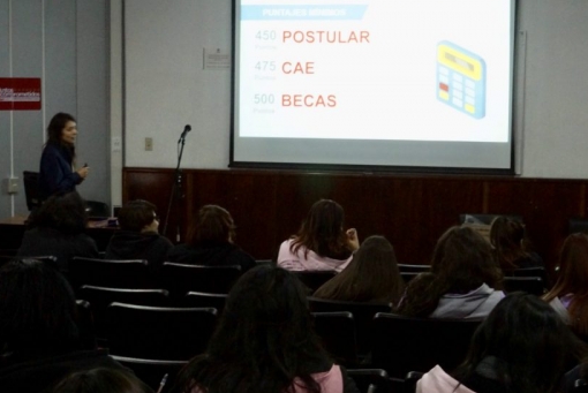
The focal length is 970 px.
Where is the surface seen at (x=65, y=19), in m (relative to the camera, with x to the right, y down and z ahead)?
(-2.18, -1.69, 9.35)

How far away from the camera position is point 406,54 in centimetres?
898

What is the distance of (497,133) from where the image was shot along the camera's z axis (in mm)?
8872

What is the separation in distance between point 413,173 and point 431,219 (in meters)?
0.46

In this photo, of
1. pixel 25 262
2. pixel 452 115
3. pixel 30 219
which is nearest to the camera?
pixel 25 262

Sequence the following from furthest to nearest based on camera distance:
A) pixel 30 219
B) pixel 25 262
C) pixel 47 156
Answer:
pixel 47 156 > pixel 30 219 > pixel 25 262

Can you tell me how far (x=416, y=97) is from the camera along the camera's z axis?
29.5 ft

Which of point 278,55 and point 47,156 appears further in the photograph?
point 278,55

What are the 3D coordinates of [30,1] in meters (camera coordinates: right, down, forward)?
(-2.44, -1.80, 9.08)

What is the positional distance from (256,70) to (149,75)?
1104mm

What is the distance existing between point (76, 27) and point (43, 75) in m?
0.61

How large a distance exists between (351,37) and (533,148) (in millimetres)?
1964

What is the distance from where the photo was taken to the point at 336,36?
9044 mm

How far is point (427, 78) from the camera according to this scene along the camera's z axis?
8.96m

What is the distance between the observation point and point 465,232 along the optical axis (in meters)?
3.95

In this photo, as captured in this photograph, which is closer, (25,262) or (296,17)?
(25,262)

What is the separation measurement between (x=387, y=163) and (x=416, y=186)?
15.1 inches

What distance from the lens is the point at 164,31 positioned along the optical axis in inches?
372

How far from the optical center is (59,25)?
9.31 meters

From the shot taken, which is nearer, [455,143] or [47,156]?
[47,156]

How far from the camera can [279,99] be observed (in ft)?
30.1

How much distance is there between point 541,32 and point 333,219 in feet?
14.2

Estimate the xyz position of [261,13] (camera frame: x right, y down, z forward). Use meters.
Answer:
(-0.31, -1.72, 9.15)
